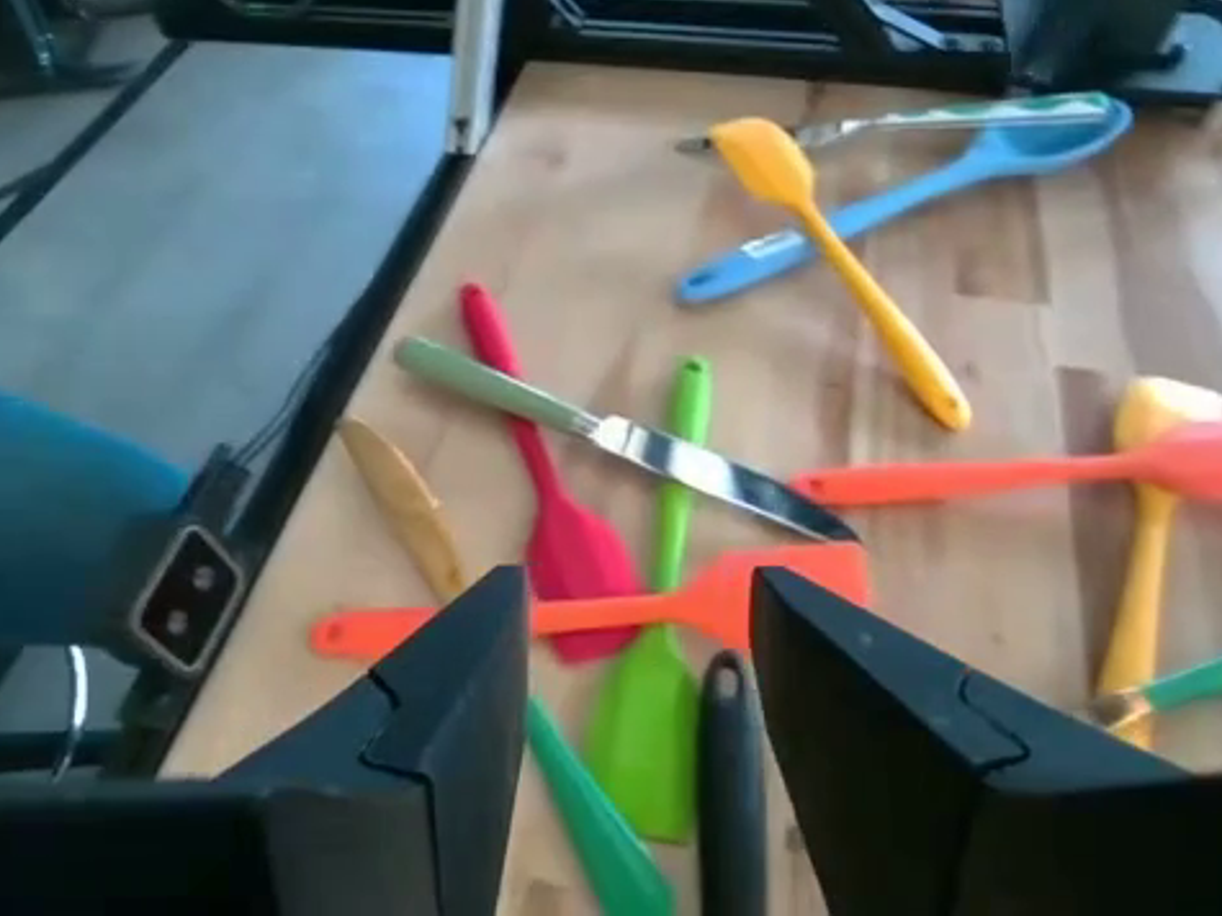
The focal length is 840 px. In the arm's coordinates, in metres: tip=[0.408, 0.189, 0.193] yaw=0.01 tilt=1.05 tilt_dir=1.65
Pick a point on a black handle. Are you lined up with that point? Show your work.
Black handle: at (726, 760)
Going straight down, the gripper lands at: (678, 908)
Gap right in the image ≈ 0.020 m
Gap up in the image ≈ 0.044 m
Image right, in the arm's axes = (cos(yaw), sin(yaw)) = (cos(0.01), sin(0.01)) = (1.000, 0.010)
Image up, in the arm's axes = (-sin(yaw), cos(yaw)) = (-0.010, 1.000)
Move = gap right * image right + gap up * image up = 0.020 * (1.000, 0.010) + 0.044 * (-0.010, 1.000) = (0.020, 0.044) m
New position = tip + move = (0.408, 0.189) + (0.020, 0.044) = (0.428, 0.233) m
Length of the move = sqrt(0.020^2 + 0.044^2) = 0.048 m
Lined up (within 0.02 m)? 0.048 >= 0.02, so no
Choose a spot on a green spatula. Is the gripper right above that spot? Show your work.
Green spatula: at (657, 685)
Going straight down, the gripper lands at: (678, 908)
Gap right in the image ≈ -0.001 m
Gap up in the image ≈ 0.070 m
Image right, in the arm's axes = (cos(yaw), sin(yaw)) = (cos(0.01), sin(0.01)) = (1.000, 0.010)
Image up, in the arm's axes = (-sin(yaw), cos(yaw)) = (-0.010, 1.000)
Move = gap right * image right + gap up * image up = -0.001 * (1.000, 0.010) + 0.070 * (-0.010, 1.000) = (-0.002, 0.070) m
New position = tip + move = (0.408, 0.189) + (-0.002, 0.070) = (0.406, 0.259) m
Length of the move = sqrt((-0.002)^2 + 0.070^2) = 0.070 m
Lined up (within 0.02 m)? 0.070 >= 0.02, so no
